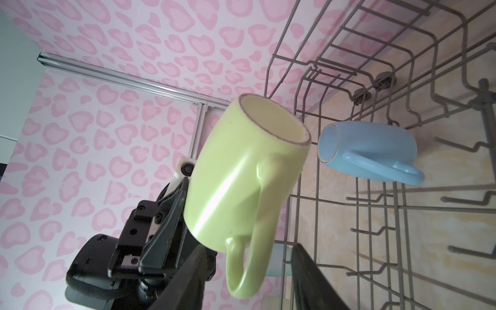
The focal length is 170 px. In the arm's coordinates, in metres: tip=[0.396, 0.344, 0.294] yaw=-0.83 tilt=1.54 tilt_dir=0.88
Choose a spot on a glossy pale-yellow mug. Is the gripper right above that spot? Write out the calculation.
Glossy pale-yellow mug: at (248, 166)
Going straight down, the gripper lands at: (255, 256)
Offset right in the image ≈ 0.033 m (measured parallel to the ground, though from here the point appears left of the landing spot)
Offset up in the image ≈ 0.033 m
Image right, in the arm's axes = (cos(yaw), sin(yaw)) = (cos(-0.83), sin(-0.83)) = (0.675, -0.738)
Image up, in the arm's axes = (-sin(yaw), cos(yaw)) = (0.738, 0.675)
Move = offset right × image right + offset up × image up = 0.033 × (0.675, -0.738) + 0.033 × (0.738, 0.675) = (0.047, -0.002) m
Target = tip + move = (0.396, 0.344) + (0.047, -0.002) = (0.443, 0.342) m
Distance to move = √(0.047² + (-0.002)²) = 0.047 m
Lined up (within 0.02 m)? 0.047 ≥ 0.02, so no
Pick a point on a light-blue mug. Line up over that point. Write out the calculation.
Light-blue mug: at (371, 151)
Going straight down, the gripper lands at: (255, 256)
Offset right in the image ≈ 0.012 m
Offset up in the image ≈ 0.142 m
Image right, in the arm's axes = (cos(yaw), sin(yaw)) = (cos(-0.83), sin(-0.83)) = (0.675, -0.738)
Image up, in the arm's axes = (-sin(yaw), cos(yaw)) = (0.738, 0.675)
Move = offset right × image right + offset up × image up = 0.012 × (0.675, -0.738) + 0.142 × (0.738, 0.675) = (0.113, 0.087) m
Target = tip + move = (0.396, 0.344) + (0.113, 0.087) = (0.509, 0.431) m
Distance to move = √(0.113² + 0.087²) = 0.143 m
Lined up before moving (within 0.02 m)? 0.143 ≥ 0.02, so no
